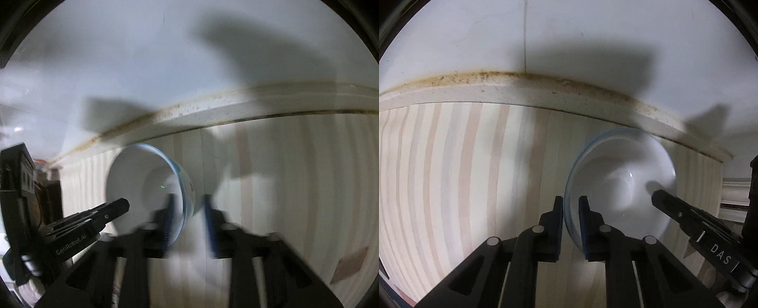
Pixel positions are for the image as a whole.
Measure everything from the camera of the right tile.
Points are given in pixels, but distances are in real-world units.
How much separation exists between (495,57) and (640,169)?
194 mm

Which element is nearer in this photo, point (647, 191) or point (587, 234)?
point (587, 234)

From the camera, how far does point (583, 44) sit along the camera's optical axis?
10.2 centimetres

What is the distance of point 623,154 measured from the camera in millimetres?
142

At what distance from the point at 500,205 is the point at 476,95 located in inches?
5.16

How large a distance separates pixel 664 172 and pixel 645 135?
0.142 feet

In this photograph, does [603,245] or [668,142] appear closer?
[603,245]

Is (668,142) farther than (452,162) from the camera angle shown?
Yes

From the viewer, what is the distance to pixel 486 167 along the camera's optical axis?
0.145 meters

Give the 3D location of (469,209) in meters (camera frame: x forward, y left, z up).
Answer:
(0.135, 0.117, -0.064)

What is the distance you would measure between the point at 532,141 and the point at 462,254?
182 millimetres

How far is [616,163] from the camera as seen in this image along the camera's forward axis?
14.9 cm

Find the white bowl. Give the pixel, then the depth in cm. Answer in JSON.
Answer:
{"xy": [619, 181], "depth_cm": 15.0}

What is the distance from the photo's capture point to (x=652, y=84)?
0.136 metres

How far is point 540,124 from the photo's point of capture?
161 millimetres

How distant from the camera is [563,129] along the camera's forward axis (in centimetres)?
16.7

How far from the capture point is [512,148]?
0.153 m

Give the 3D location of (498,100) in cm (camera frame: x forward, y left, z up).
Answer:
(15.0, 8.1, 6.4)
